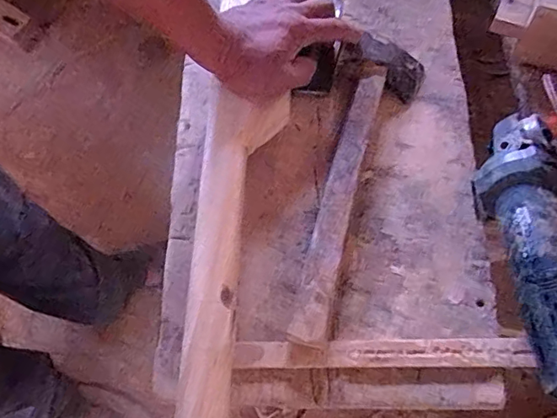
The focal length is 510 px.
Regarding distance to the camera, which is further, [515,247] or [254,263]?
[254,263]

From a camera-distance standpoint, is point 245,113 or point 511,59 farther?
point 511,59

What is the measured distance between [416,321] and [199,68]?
0.350 m

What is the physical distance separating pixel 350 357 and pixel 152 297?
0.792 m

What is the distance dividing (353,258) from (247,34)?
233 millimetres

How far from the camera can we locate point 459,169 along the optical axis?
20.14 inches

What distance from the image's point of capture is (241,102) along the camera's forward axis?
0.515 metres

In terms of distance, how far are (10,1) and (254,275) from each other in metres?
1.594

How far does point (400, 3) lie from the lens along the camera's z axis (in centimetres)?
62.1

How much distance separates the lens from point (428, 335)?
44.3 cm

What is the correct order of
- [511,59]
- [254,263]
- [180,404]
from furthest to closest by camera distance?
[511,59]
[254,263]
[180,404]

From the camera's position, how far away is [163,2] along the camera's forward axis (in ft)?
1.532

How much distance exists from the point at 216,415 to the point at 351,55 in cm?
36.8

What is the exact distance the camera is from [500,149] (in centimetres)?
49.4

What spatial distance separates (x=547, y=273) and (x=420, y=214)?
12.3 centimetres

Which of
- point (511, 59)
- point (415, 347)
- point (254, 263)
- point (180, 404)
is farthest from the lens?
point (511, 59)

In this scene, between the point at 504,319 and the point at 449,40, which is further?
the point at 449,40

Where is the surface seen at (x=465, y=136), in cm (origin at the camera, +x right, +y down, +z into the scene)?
(19.2, -7.4, 52.7)

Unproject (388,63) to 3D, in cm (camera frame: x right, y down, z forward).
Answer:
(11.5, -15.3, 54.2)

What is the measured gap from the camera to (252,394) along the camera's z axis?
43.6 centimetres

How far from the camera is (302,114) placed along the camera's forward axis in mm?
545

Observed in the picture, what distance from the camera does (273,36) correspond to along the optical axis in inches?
19.06

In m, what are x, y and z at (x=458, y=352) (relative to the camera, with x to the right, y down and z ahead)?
(0.150, 0.120, 0.430)
